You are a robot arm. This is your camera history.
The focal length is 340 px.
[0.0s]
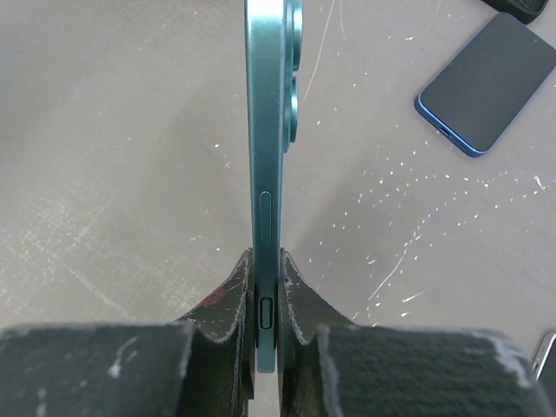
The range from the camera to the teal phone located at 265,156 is 8 centimetres.
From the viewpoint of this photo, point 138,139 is 23 centimetres away.
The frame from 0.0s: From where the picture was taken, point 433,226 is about 25 centimetres away.
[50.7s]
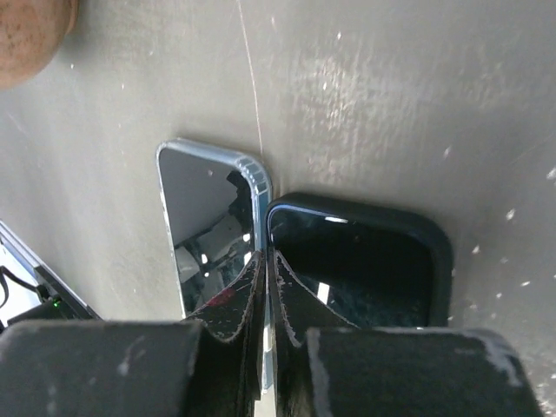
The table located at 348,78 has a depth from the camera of 11 centimetres.
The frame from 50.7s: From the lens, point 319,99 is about 12 centimetres away.
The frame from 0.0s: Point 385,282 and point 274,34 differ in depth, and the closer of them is point 274,34.
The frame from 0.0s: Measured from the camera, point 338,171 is 25 centimetres away.
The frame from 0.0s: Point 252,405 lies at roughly 7 centimetres from the camera.
